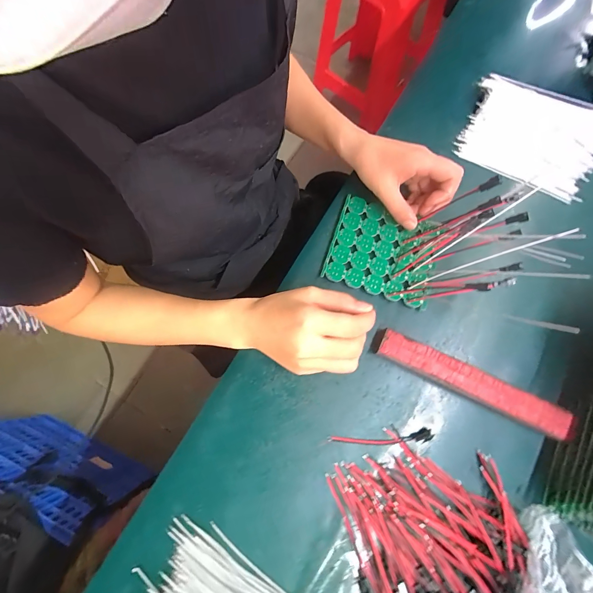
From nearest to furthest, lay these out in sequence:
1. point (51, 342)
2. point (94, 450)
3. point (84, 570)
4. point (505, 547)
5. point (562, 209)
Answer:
point (505, 547), point (562, 209), point (84, 570), point (94, 450), point (51, 342)

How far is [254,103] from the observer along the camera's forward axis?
253 millimetres

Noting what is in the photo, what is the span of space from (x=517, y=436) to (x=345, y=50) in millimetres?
1565

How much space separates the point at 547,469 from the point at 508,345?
0.12 metres

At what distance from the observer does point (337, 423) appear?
304mm

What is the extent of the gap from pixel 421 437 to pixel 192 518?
0.23 m

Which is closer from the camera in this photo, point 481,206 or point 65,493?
point 481,206

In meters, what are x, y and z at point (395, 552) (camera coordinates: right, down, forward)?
(0.087, 0.225, 0.265)

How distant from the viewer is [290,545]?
27.4 centimetres

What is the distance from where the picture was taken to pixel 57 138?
0.534 feet

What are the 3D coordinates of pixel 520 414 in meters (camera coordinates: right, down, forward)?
(0.215, 0.113, 0.289)

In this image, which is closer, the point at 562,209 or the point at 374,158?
the point at 374,158

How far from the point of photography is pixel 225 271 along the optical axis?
1.381 ft

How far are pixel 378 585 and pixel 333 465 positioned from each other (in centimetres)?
9.8

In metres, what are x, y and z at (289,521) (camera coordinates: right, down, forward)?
(-0.006, 0.209, 0.280)

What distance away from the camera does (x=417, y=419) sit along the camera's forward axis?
1.005ft

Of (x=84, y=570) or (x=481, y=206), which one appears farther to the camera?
(x=84, y=570)

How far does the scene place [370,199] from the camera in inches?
14.05

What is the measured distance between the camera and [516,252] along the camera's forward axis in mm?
278

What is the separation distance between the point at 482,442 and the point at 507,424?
31 mm

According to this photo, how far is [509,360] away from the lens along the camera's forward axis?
1.076ft

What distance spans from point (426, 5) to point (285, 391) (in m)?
1.39

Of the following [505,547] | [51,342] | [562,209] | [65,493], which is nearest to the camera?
[505,547]
